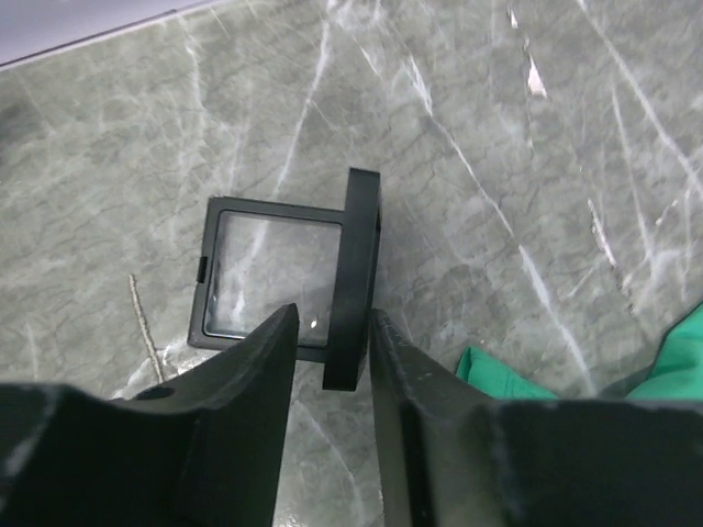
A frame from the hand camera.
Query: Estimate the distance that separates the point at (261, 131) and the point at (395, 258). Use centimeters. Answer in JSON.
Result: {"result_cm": 9.0}
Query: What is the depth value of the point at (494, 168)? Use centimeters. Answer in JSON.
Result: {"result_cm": 21.2}
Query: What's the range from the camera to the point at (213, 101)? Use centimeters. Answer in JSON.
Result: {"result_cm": 21.1}
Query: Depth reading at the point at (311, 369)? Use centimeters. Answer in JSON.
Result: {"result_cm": 20.0}
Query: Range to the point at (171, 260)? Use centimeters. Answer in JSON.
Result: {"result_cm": 20.2}
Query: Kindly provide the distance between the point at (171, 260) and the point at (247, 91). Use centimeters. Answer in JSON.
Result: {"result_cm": 9.1}
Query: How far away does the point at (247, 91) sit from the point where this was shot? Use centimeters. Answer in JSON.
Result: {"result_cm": 21.2}
